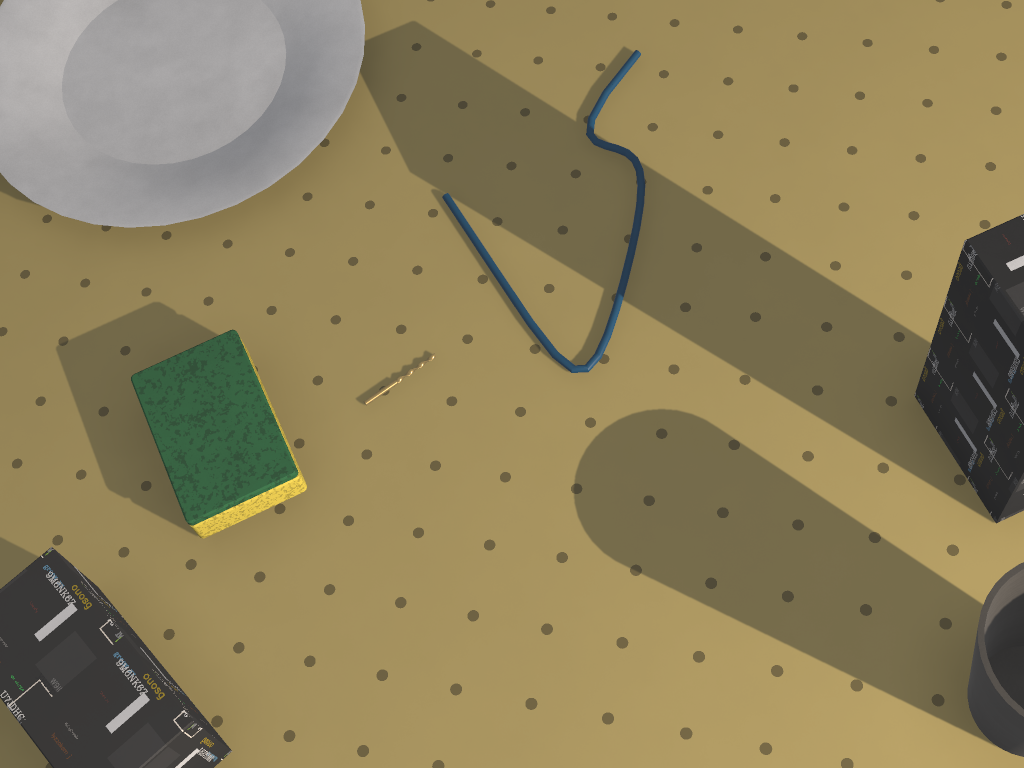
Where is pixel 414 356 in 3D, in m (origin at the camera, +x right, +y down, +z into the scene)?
(-0.059, -0.017, 0.897)

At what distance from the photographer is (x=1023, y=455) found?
2.423 ft

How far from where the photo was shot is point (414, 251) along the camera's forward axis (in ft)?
3.048

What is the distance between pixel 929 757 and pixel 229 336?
1.497 feet

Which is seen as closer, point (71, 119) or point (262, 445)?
point (262, 445)

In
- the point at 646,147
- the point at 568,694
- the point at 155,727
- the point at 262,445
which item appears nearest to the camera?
the point at 155,727

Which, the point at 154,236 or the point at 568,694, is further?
the point at 154,236

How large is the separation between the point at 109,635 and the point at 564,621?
241 millimetres

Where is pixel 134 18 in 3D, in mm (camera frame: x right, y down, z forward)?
(-261, -252, 1029)

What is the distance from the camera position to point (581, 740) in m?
0.788

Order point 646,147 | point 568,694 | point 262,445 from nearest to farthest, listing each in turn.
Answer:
point 568,694 → point 262,445 → point 646,147

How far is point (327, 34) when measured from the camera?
994mm

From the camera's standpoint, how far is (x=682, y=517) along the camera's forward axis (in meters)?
0.836

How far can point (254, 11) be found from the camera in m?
1.021

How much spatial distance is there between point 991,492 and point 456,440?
0.982 ft

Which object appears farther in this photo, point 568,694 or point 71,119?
point 71,119

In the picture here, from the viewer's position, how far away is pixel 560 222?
92.7 cm

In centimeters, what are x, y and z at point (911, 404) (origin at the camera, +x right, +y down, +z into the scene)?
(22.8, 1.2, 85.0)

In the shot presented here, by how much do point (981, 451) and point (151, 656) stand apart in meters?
0.460

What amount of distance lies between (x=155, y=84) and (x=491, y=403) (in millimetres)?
336

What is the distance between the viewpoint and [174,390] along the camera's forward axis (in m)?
0.872

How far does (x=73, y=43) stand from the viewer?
1025 millimetres

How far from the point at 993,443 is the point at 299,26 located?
1.748ft
